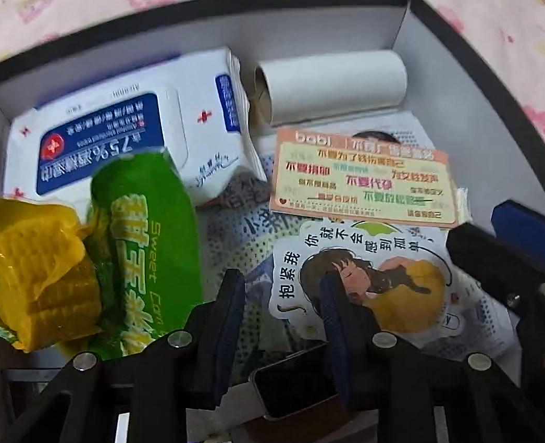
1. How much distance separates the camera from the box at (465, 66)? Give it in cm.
14.7
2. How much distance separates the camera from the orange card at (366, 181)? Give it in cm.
17.1
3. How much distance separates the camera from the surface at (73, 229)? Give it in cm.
10.7
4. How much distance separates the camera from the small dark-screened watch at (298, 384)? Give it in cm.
12.0
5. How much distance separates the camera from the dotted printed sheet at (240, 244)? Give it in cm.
15.8
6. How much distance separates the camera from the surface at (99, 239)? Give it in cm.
11.6
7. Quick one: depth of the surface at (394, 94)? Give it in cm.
19.5
